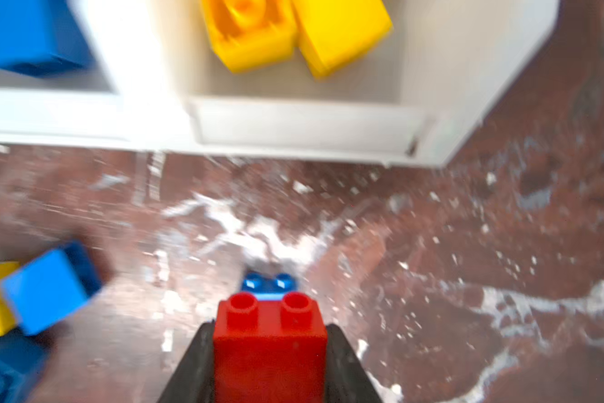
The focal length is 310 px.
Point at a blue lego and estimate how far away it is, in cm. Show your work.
Pixel: (47, 289)
Opposite edges: (35, 259), (68, 315)
Span in pixels = √((68 - 35)² + (315 - 259)²) = 65 px
Physical span ≈ 3.3 cm
Depth = focal length × physical span / span in pixels = 310 × 3.3 / 65 = 15.7 cm
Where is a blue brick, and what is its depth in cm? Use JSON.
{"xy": [32, 39], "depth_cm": 13.3}
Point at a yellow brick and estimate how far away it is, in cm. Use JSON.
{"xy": [344, 20], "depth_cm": 12.6}
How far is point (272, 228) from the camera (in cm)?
16.9
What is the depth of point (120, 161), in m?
0.171
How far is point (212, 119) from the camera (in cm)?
12.3
